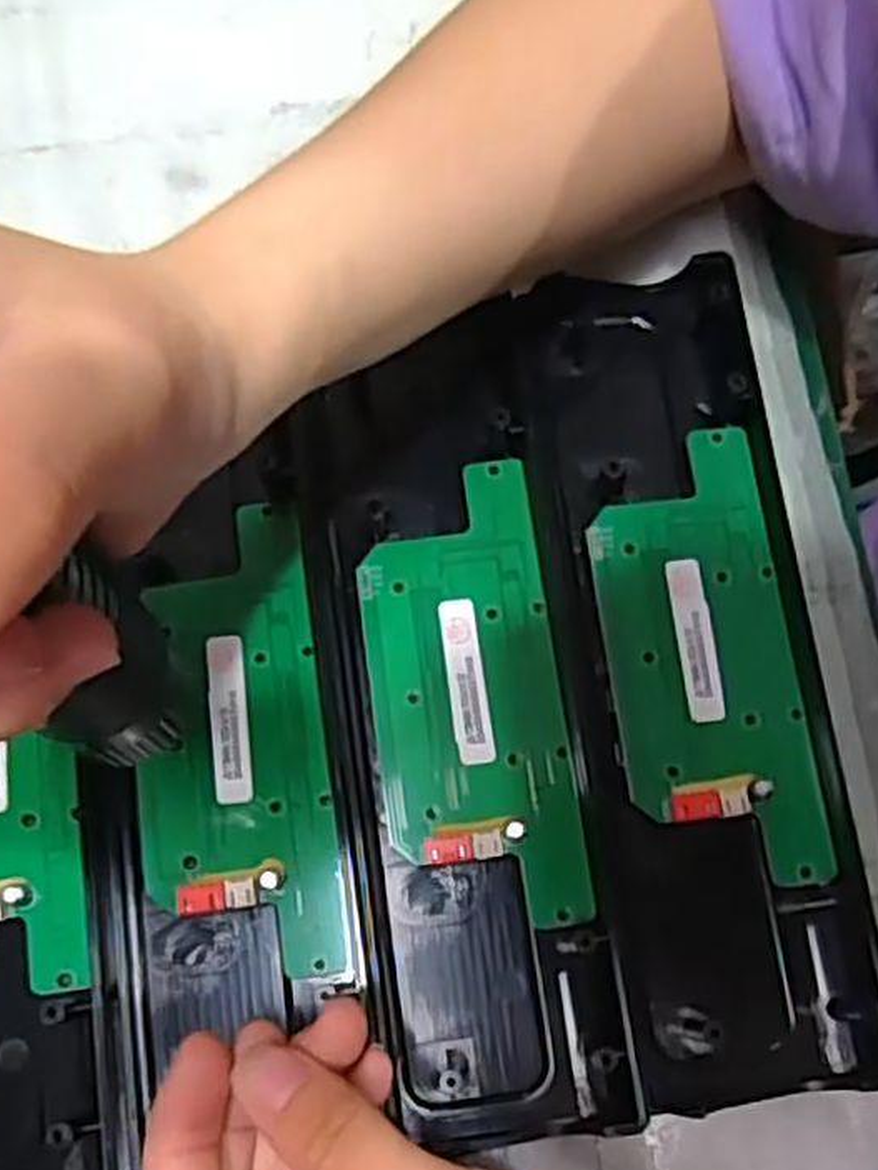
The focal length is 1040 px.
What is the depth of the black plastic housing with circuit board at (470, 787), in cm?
30.0
